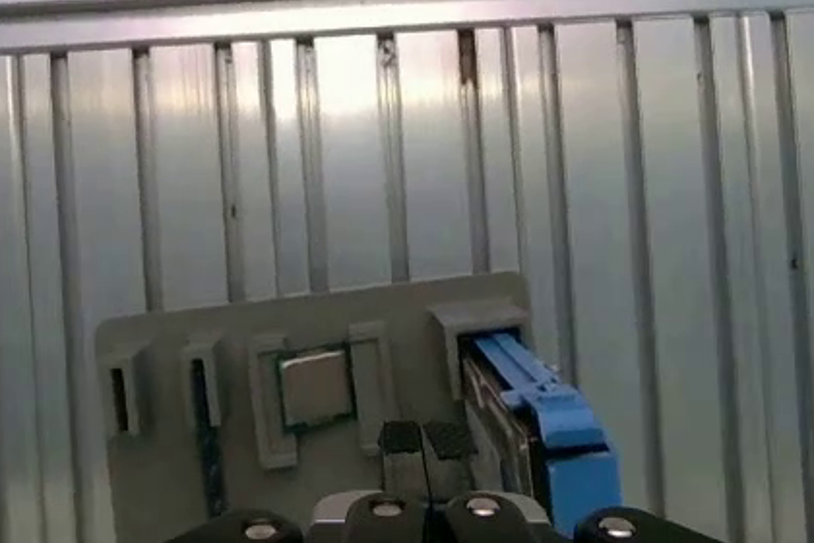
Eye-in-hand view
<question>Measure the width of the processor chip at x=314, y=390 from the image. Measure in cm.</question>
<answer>I'd say 3.2 cm.</answer>
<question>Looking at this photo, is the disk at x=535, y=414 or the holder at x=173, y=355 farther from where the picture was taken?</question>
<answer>Probably the holder.</answer>
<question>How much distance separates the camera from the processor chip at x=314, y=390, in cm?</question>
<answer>Estimated at 35.6 cm.</answer>
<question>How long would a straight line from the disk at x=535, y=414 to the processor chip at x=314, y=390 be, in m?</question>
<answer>Just about 0.156 m.</answer>
